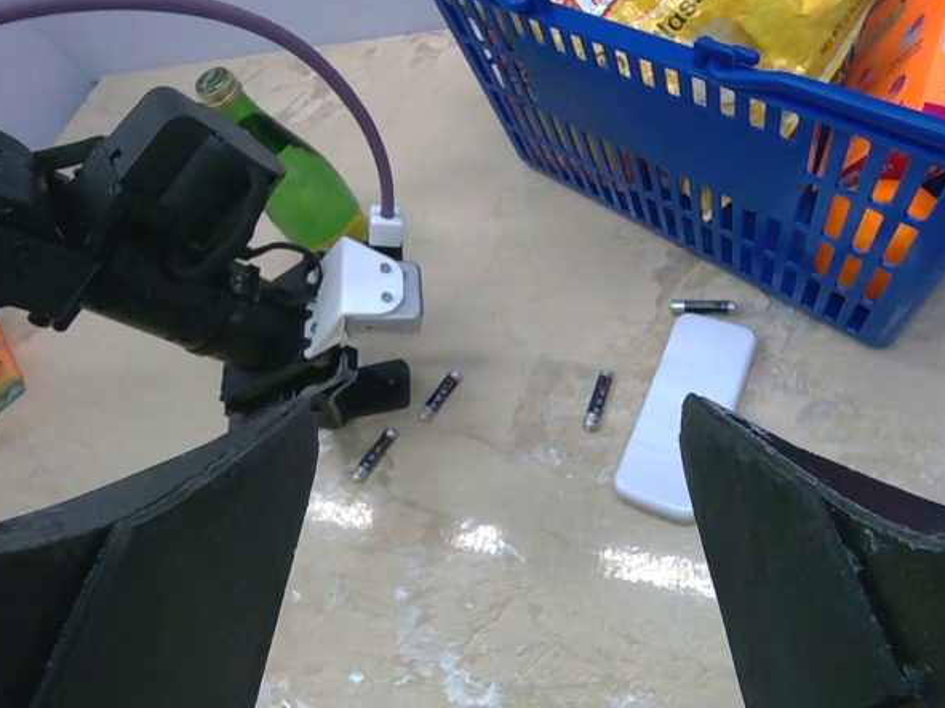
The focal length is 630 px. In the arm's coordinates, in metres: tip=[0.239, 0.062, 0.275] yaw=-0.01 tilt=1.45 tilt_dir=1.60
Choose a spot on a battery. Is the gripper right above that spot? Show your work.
Battery: at (384, 443)
Going straight down, the gripper lands at: (631, 600)
Offset right in the picture: about -0.163 m
Offset up in the picture: about 0.112 m
Picture right, in the arm's axes = (cos(yaw), sin(yaw)) = (cos(-0.01), sin(-0.01)) = (1.000, -0.010)
Picture up, in the arm's axes = (-sin(yaw), cos(yaw)) = (0.010, 1.000)
Move = offset right * picture right + offset up * picture up = -0.163 * (1.000, -0.010) + 0.112 * (0.010, 1.000) = (-0.162, 0.114) m
New position = tip + move = (0.239, 0.062) + (-0.162, 0.114) = (0.077, 0.176) m
Distance to move = sqrt((-0.162)^2 + 0.114^2) = 0.198 m
Lined up (within 0.02 m)? 0.198 >= 0.02, so no
